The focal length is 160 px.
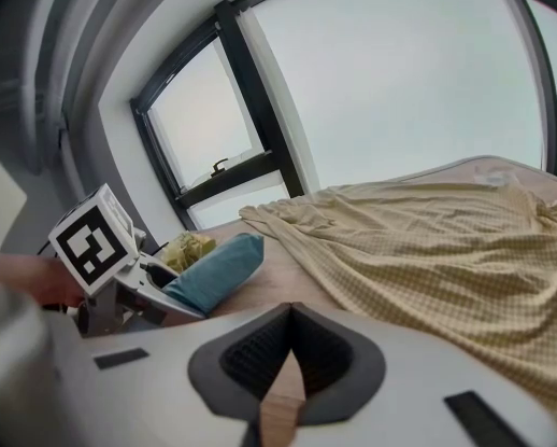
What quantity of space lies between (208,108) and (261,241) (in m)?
0.97

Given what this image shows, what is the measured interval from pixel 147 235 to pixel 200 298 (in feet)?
3.60

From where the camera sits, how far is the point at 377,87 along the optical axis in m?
0.51

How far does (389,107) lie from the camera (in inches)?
20.85

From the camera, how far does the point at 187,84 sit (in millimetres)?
732

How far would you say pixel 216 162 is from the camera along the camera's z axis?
95.5 centimetres

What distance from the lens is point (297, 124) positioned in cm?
70.2

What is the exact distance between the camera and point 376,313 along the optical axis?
0.12 m

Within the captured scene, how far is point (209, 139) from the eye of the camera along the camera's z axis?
0.89 metres

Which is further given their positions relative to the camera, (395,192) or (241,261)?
(395,192)

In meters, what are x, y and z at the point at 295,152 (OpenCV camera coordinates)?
(0.077, -0.338, 0.730)

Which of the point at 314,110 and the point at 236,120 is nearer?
the point at 314,110

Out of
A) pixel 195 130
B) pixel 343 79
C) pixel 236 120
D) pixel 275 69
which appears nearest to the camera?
pixel 343 79

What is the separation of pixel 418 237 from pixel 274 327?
19.4 centimetres

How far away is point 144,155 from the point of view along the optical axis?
0.93 meters

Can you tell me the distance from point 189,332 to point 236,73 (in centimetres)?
91.4

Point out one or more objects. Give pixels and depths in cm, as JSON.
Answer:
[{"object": "umbrella", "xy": [215, 266], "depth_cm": 20.4}]

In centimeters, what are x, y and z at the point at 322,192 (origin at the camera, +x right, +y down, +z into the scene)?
(13.0, -9.4, 47.1)
